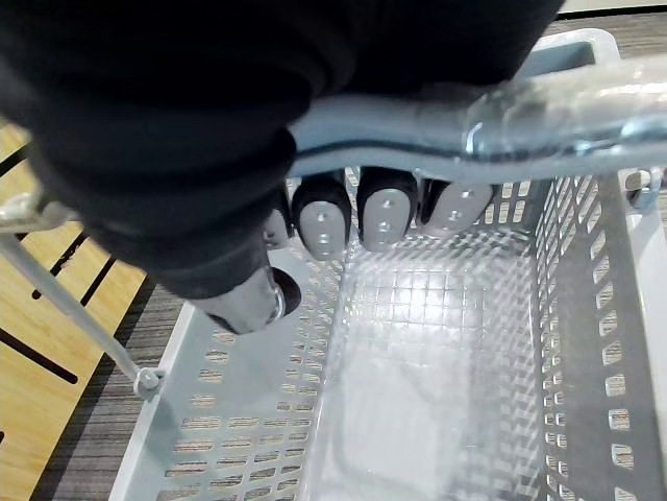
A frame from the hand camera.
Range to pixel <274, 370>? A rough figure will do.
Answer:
about 26 cm
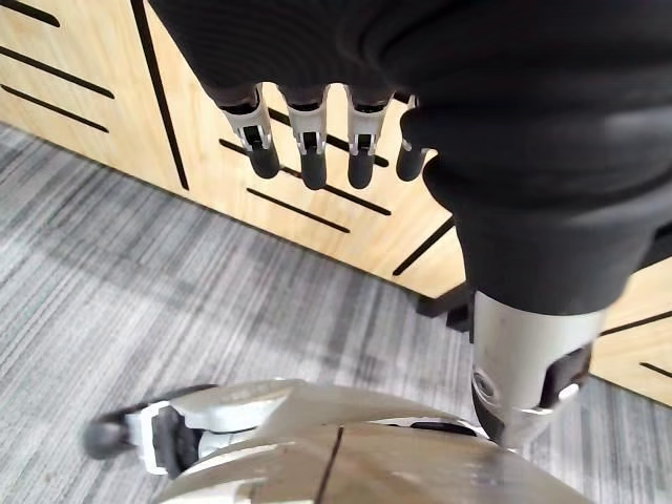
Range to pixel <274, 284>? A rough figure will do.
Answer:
about 66 cm
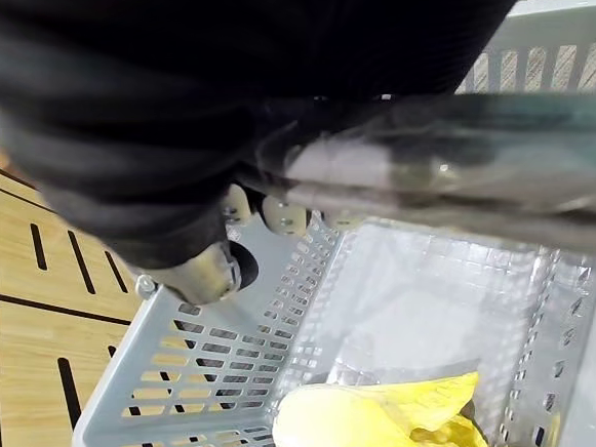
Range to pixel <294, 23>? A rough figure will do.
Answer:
about 5 cm
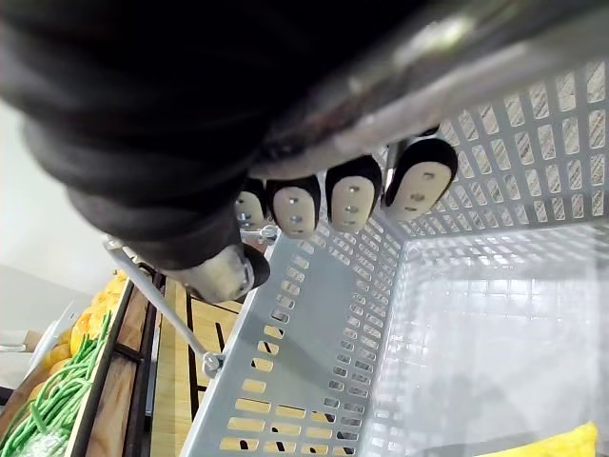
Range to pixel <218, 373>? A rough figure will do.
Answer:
about 18 cm
